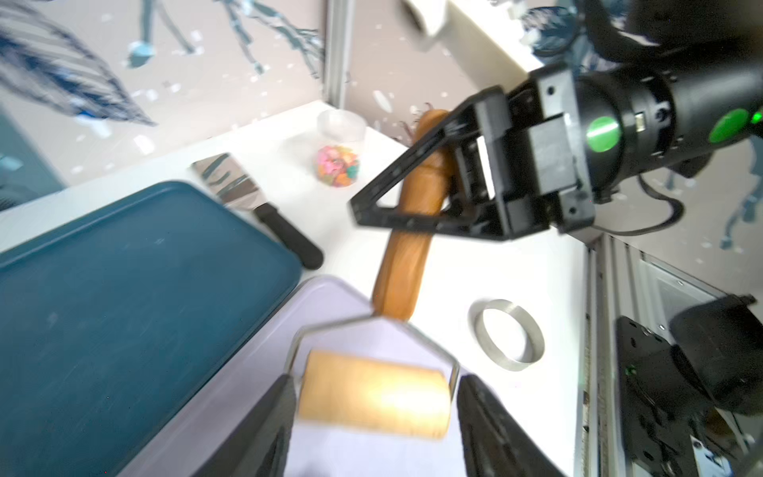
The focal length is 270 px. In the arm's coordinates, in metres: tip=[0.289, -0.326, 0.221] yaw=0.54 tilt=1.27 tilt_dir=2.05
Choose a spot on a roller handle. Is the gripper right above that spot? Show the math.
Roller handle: at (402, 265)
Spot straight below the gripper: (334, 469)
Offset right in the picture ≈ 0.018 m
Offset up in the picture ≈ 0.065 m
Picture right, in the arm's axes = (cos(yaw), sin(yaw)) = (cos(0.54), sin(0.54)) = (0.858, 0.514)
Picture up, in the arm's axes = (-sin(yaw), cos(yaw)) = (-0.514, 0.858)
Move = offset right × picture right + offset up × picture up = 0.018 × (0.858, 0.514) + 0.065 × (-0.514, 0.858) = (-0.018, 0.065) m
Goal = tip + move = (0.289, -0.326) + (-0.018, 0.065) = (0.271, -0.261) m
Length of the move = √((-0.018)² + 0.065²) = 0.067 m
Lined up (within 0.02 m)? 0.067 ≥ 0.02, so no
